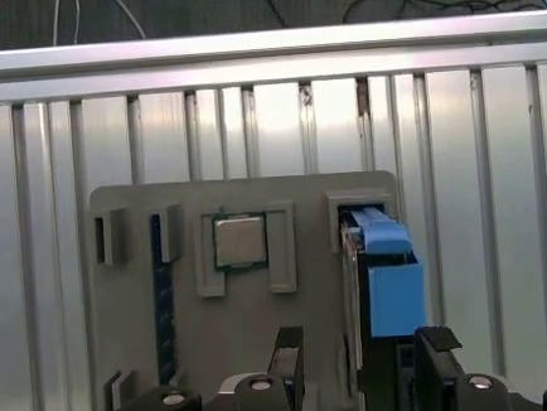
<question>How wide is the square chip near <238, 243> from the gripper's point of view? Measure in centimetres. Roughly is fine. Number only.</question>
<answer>3</answer>
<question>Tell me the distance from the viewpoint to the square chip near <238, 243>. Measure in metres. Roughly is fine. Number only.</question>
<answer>0.33</answer>
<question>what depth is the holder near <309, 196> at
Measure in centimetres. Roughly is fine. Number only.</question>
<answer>34</answer>
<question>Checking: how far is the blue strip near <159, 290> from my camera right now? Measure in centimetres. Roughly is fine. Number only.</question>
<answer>32</answer>
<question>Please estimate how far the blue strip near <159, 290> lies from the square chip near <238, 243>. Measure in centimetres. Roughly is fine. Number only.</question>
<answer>6</answer>
